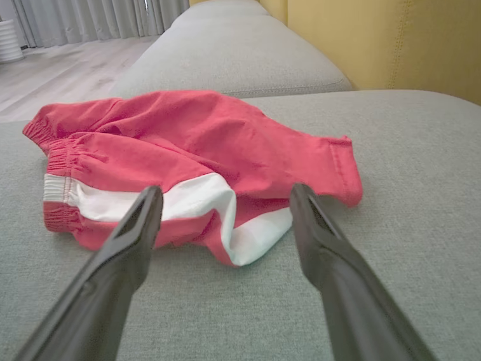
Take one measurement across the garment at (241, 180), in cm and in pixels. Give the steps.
Real span ≈ 24.0 cm
Opposite edges: (48, 158), (361, 194)
Span in the image = √((361 - 48)² + (194 - 158)²) = 315 px
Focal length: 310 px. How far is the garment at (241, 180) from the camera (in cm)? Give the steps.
Distance from the camera = focal length · real span / span in the image = 310 · 24.0 / 315 = 23.6 cm
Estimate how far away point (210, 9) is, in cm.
184.6
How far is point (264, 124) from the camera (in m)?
0.251
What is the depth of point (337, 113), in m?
0.400
